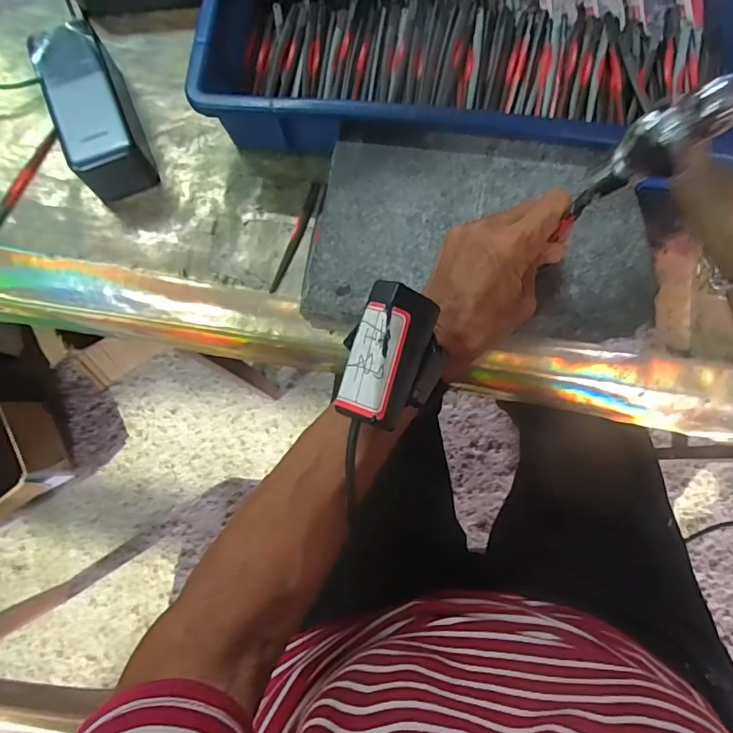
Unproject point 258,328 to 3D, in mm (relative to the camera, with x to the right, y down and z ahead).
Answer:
(-91, -32, 425)

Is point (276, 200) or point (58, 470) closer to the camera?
point (276, 200)

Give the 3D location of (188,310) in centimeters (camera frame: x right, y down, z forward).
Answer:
(-14.9, -4.7, 42.5)

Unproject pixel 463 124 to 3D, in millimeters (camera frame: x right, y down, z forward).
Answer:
(74, -182, 378)

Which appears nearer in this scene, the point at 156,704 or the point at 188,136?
the point at 156,704

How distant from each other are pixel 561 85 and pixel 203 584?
43.3cm

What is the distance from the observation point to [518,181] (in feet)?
1.203

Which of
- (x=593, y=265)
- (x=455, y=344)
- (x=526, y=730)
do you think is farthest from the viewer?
(x=593, y=265)

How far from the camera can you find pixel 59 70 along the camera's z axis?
1.322ft

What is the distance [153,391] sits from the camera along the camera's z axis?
944 millimetres

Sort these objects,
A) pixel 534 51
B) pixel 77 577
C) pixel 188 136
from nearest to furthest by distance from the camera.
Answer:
pixel 534 51 → pixel 188 136 → pixel 77 577

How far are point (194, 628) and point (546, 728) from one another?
0.168m

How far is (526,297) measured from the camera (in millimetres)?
283

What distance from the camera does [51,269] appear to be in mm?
422

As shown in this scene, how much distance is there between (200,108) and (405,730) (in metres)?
0.409

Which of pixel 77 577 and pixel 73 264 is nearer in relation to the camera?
pixel 73 264

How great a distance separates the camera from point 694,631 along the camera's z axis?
0.366m

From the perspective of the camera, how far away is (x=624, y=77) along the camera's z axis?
15.52 inches

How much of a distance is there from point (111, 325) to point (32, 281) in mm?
70

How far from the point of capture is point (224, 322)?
1.400 feet

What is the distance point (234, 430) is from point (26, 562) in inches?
16.44

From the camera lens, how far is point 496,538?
0.466 m

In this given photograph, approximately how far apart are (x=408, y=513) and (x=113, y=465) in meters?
0.685
